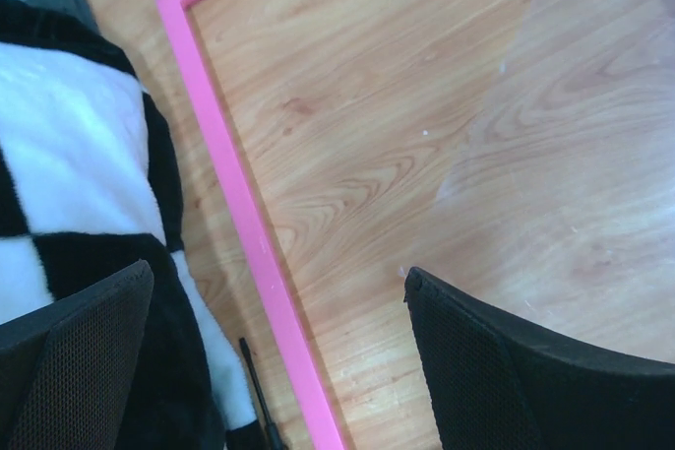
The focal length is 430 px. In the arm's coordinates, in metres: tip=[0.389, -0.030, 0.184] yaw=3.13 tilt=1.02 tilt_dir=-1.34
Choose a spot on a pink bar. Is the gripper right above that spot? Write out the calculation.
Pink bar: pixel (297, 368)
Going straight down, the gripper lands at: (362, 267)
Error right in the picture ≈ -0.043 m
Error up in the picture ≈ -0.073 m
Picture right, in the arm's axes = (cos(yaw), sin(yaw)) = (cos(3.13), sin(3.13)) = (-1.000, 0.012)
Picture up, in the arm's axes = (-sin(yaw), cos(yaw)) = (-0.012, -1.000)
Move = error right × picture right + error up × picture up = -0.043 × (-1.000, 0.012) + (-0.073) × (-0.012, -1.000) = (0.044, 0.072) m
Goal = tip + move = (0.389, -0.030) + (0.044, 0.072) = (0.433, 0.042) m
Length of the move = √(0.044² + 0.072²) = 0.084 m
Lined up (within 0.02 m)? 0.084 ≥ 0.02, so no
